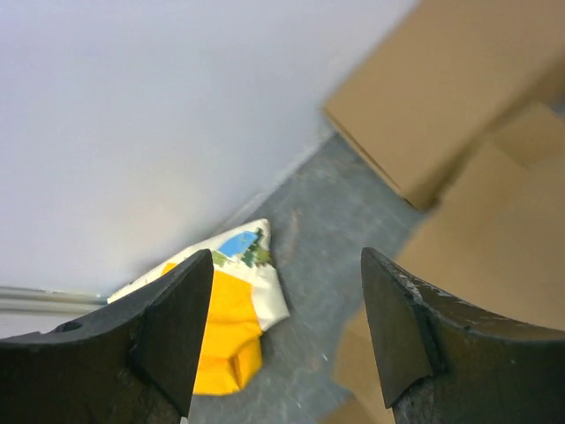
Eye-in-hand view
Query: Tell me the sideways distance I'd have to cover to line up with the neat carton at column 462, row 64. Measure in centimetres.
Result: I'd say 19.0 cm right.
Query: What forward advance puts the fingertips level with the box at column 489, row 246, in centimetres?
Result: 11.8 cm forward.
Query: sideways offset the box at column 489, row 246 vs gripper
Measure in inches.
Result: Probably 8.5 in right.
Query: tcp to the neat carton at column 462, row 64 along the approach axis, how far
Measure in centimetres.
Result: Roughly 27.0 cm.
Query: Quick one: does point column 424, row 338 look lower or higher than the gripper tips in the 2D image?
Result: In the 2D image, point column 424, row 338 appears lower than the gripper tips.
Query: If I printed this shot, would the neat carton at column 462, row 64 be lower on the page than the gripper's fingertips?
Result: No.
